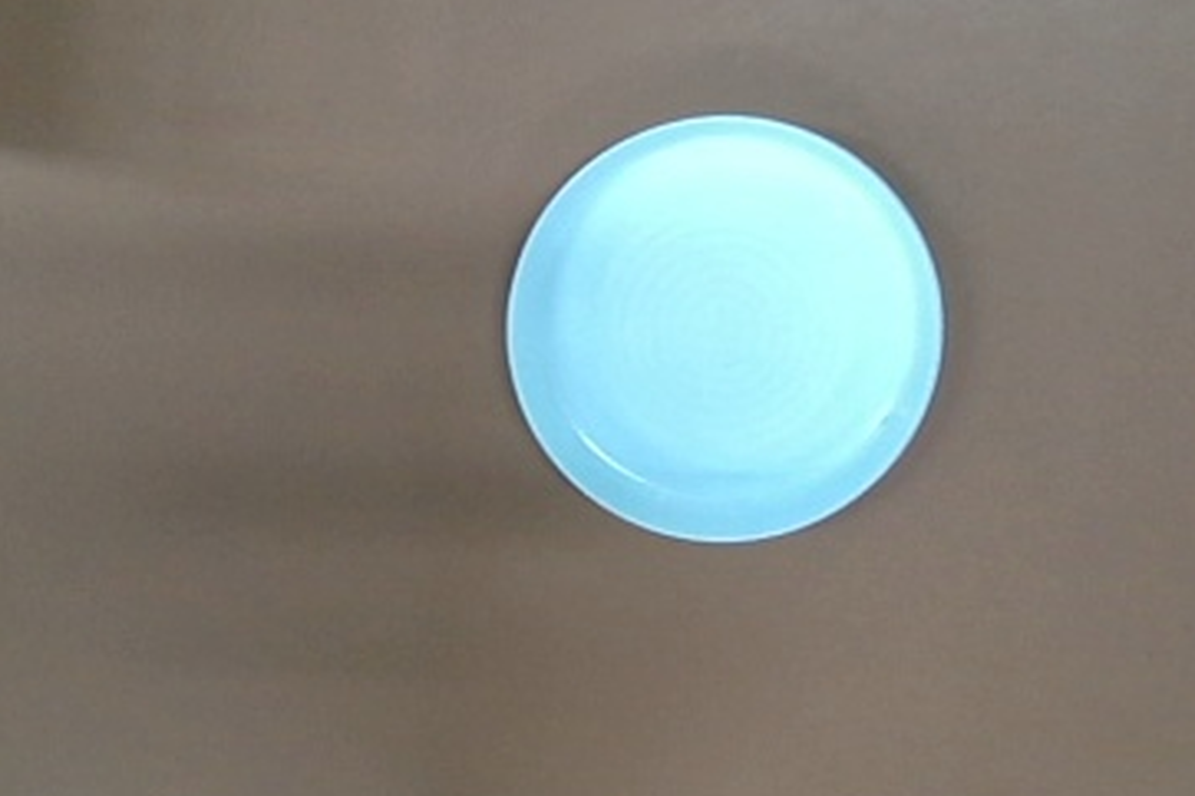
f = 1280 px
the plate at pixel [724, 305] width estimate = 0.186 m
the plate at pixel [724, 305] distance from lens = 0.557 m
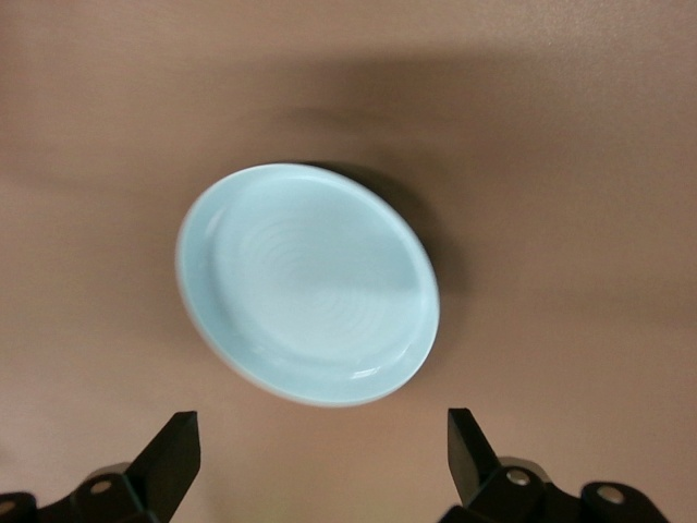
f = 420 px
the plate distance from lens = 0.299 m
